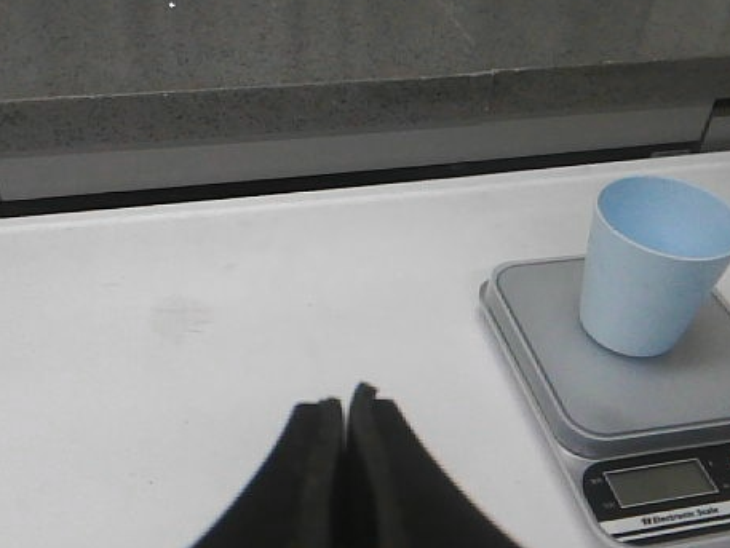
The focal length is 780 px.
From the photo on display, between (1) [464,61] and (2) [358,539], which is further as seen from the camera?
(1) [464,61]

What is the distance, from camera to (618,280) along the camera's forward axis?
42.2 cm

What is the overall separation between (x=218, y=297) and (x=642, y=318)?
10.55 inches

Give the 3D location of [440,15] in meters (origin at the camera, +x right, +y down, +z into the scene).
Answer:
(0.065, -0.223, 0.679)

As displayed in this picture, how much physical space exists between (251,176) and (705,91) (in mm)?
381

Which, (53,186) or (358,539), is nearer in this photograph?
(358,539)

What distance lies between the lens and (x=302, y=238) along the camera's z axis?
0.582 m

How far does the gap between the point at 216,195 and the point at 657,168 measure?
14.94 inches

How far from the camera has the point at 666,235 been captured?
45.9 centimetres

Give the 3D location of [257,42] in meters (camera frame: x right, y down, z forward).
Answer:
(-0.084, -0.183, 0.616)

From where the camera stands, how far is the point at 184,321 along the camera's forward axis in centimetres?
50.8

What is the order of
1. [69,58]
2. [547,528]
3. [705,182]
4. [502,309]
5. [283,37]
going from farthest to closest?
[705,182] > [283,37] > [69,58] > [502,309] > [547,528]

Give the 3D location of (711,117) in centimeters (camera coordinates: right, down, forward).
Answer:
(30.6, -13.8, 70.5)

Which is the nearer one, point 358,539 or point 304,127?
point 358,539

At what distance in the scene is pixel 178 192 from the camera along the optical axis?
2.014ft

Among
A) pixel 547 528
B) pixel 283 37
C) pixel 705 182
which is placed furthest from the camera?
pixel 705 182

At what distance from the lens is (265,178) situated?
2.051 feet

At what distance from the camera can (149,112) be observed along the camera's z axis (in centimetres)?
54.8

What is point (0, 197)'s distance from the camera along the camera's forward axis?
57.7 cm

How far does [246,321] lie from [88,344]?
3.90 inches

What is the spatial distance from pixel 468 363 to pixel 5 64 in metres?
0.389

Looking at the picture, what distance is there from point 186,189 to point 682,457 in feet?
1.308

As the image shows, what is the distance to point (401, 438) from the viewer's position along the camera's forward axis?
105mm
